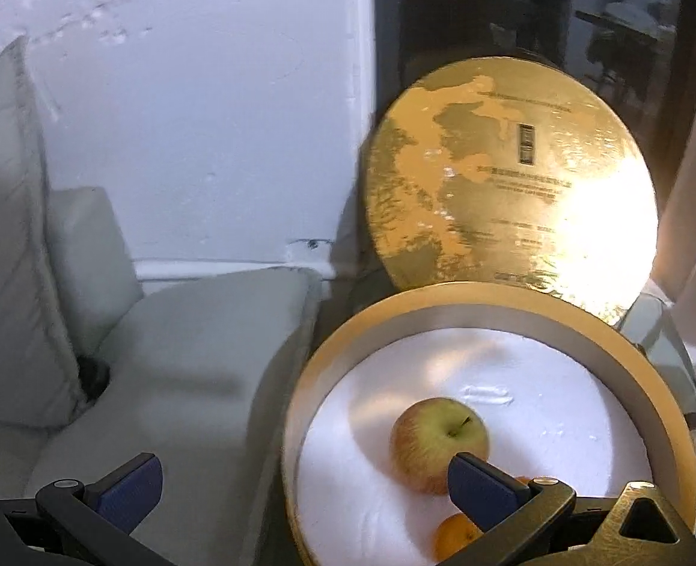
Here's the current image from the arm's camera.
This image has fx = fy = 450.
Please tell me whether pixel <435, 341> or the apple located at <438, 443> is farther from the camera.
pixel <435, 341>
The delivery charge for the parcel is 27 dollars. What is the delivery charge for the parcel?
27 dollars
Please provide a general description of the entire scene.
A gripper is positioned over a pale upholstered seat and a round, gold-rimmed container with a white interior holding an apple and orange-coloured fruit. A shiny gold disc with printed text stands upright behind the container. A pale wall and a dark glassy area form the background.
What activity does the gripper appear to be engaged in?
The gripper appears to be picking up fruit from, or placing it into, the round container.
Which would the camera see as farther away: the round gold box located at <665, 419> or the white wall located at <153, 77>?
white wall
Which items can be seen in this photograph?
The photograph shows fruit in a round container, a shiny gold disc, a pale upholstered seat, a wall and the jaws of a gripper.
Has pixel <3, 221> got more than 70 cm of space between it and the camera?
No.
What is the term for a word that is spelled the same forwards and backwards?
Such a word is called a palindrome.
